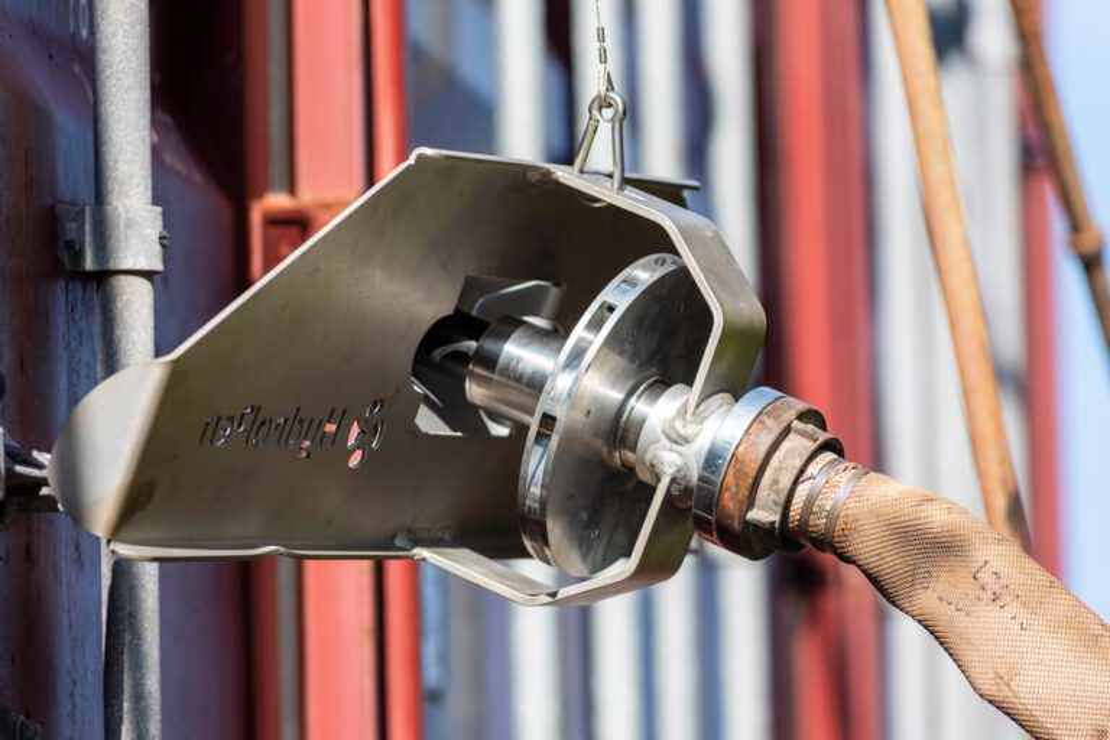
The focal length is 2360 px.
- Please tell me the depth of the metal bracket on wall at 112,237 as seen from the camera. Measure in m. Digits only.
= 1.50
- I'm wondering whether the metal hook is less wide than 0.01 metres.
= No
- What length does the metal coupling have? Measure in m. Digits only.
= 0.09
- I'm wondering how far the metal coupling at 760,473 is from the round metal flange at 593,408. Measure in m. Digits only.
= 0.11
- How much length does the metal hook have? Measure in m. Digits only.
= 0.06
